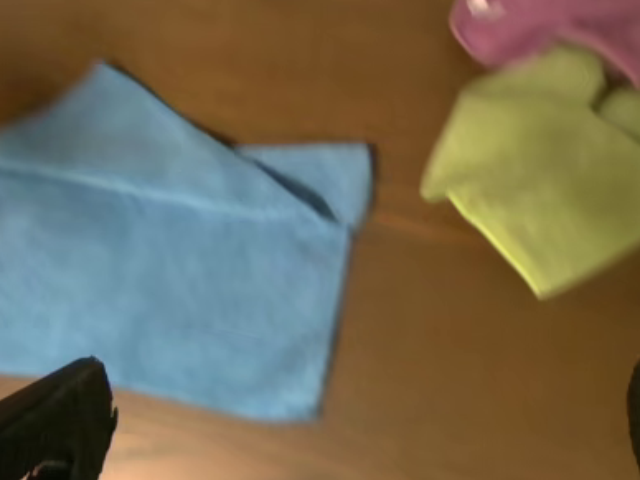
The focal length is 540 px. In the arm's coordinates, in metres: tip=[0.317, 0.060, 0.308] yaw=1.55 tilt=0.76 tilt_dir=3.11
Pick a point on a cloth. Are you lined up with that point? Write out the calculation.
Cloth: at (147, 254)
Going straight down, the gripper lands at: (361, 387)
Offset right in the image ≈ -0.169 m
Offset up in the image ≈ 0.098 m
Image right, in the arm's axes = (cos(yaw), sin(yaw)) = (cos(1.55), sin(1.55)) = (0.021, 1.000)
Image up, in the arm's axes = (-sin(yaw), cos(yaw)) = (-1.000, 0.021)
Move = offset right × image right + offset up × image up = -0.169 × (0.021, 1.000) + 0.098 × (-1.000, 0.021) = (-0.102, -0.167) m
Goal = tip + move = (0.317, 0.060) + (-0.102, -0.167) = (0.215, -0.107) m
Length of the move = √((-0.102)² + (-0.167)²) = 0.196 m
Lined up (within 0.02 m)? 0.196 ≥ 0.02, so no
